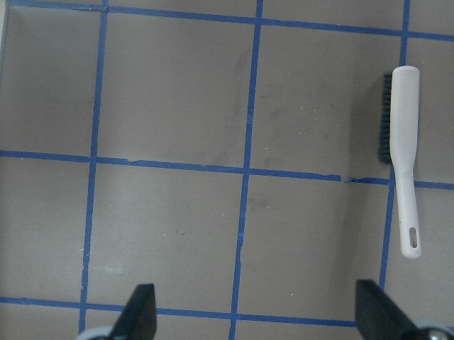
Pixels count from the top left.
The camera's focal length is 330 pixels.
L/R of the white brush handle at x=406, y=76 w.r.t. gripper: right
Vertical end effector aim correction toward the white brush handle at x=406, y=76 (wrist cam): up
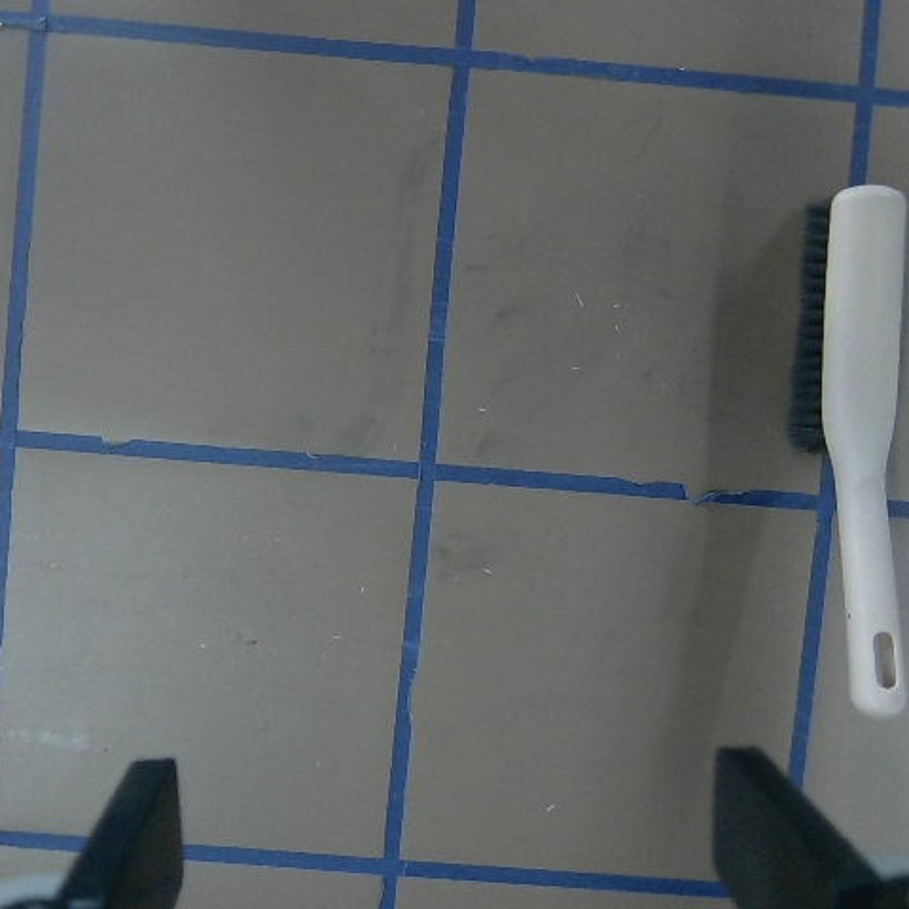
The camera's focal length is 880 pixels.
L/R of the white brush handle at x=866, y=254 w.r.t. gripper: right
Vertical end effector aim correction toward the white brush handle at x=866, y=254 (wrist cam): up
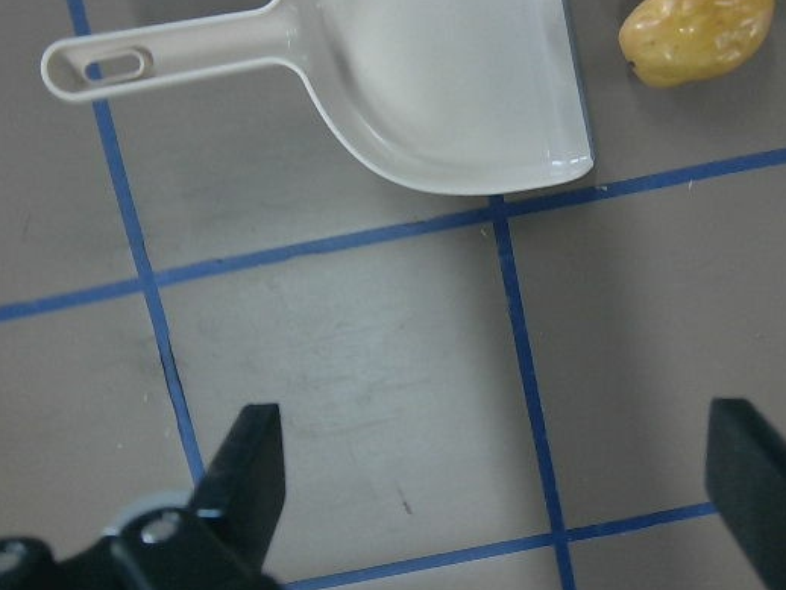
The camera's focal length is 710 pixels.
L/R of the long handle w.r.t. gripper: left
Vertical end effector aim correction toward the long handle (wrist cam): up
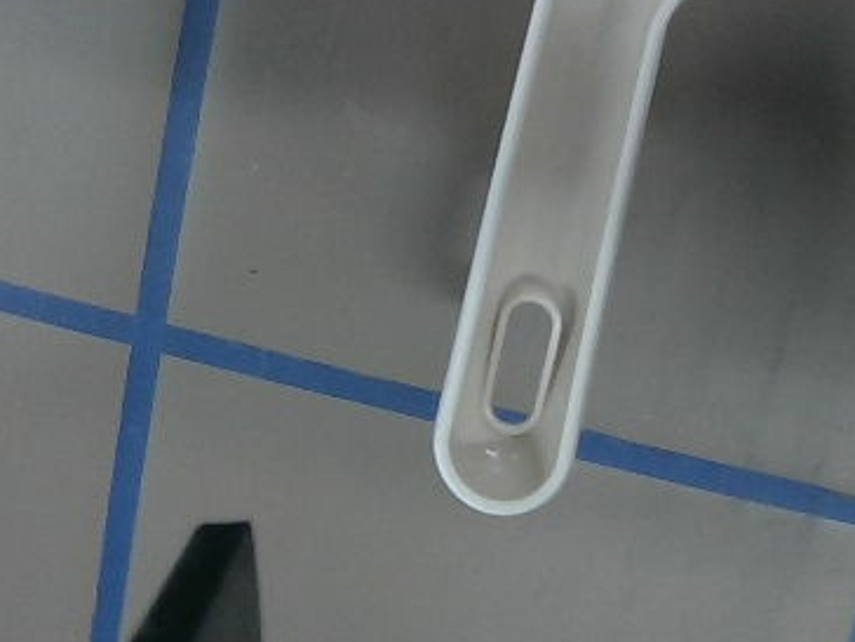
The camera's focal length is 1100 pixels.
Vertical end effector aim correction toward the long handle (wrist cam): up
